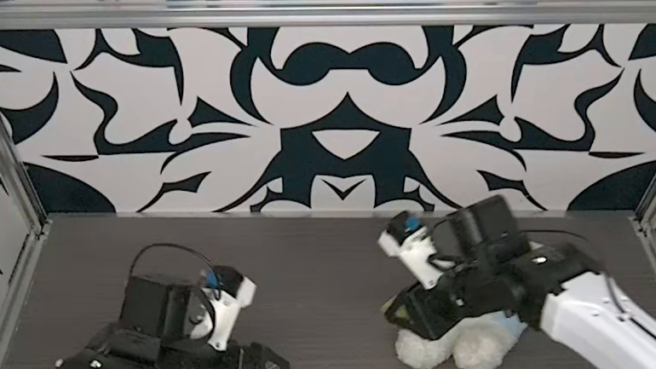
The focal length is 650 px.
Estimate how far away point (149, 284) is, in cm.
61.4
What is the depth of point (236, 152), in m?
1.163
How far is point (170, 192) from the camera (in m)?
1.229
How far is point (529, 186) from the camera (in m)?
1.233
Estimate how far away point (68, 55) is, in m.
1.018
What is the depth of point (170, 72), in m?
1.046
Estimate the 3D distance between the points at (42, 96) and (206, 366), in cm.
65.0
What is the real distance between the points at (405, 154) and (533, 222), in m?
0.298
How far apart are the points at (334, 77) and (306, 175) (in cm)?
21.5
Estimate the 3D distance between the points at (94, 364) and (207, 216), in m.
0.706
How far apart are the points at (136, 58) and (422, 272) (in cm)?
59.4
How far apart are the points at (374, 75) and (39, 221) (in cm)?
69.4
